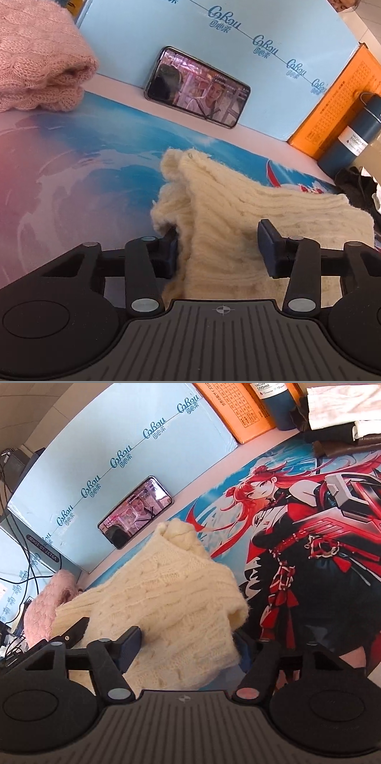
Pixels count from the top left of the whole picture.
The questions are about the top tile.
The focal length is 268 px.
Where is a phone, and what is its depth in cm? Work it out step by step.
Position in the image: (196, 87)
Edges: (187, 113), (208, 63)
Size in pixels = √((208 - 187)² + (113 - 63)²) = 54 px
Physical size ≈ 7.7 cm
Distance from the camera = focal length · physical size / size in pixels = 268 · 7.7 / 54 = 38.2 cm
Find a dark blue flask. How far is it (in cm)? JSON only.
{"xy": [356, 137], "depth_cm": 55.0}
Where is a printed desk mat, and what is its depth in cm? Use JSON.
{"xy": [27, 173], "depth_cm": 13.4}
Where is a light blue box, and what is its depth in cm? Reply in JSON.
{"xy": [223, 4], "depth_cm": 31.5}
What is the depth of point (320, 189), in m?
0.461
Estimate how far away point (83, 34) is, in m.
0.263
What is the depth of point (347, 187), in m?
0.543
